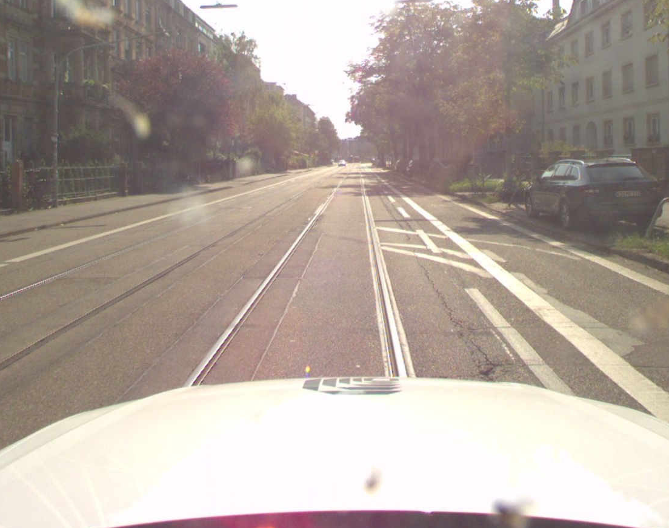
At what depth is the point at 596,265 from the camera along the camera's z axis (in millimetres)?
8525

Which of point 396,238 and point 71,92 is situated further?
point 71,92

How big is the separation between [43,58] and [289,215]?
2161cm

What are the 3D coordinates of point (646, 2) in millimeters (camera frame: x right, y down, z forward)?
(4170, -3424, 7280)

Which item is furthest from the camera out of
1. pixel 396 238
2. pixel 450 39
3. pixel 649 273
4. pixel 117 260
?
pixel 450 39

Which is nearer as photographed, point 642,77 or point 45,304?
point 45,304

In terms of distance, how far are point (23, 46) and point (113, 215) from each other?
52.6 ft

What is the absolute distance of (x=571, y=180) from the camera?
12.5m

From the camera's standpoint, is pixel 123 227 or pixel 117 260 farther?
pixel 123 227

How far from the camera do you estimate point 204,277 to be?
319 inches

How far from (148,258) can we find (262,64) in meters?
49.3

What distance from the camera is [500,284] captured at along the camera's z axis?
23.9ft

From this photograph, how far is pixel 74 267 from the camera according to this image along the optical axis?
929 cm

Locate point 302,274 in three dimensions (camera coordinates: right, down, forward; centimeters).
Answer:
(-44, 11, 820)

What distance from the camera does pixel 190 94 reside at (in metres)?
36.4

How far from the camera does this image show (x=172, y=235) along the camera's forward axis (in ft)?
42.3

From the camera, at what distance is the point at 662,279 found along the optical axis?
24.9 ft

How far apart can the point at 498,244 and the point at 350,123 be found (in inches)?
2703

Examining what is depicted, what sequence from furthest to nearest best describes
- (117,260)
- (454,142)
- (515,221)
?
(454,142)
(515,221)
(117,260)

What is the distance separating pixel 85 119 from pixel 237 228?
2152 cm

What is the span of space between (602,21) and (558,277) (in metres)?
33.5

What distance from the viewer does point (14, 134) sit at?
28489 millimetres

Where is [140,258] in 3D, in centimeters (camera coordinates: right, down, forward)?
(-315, -12, 973)
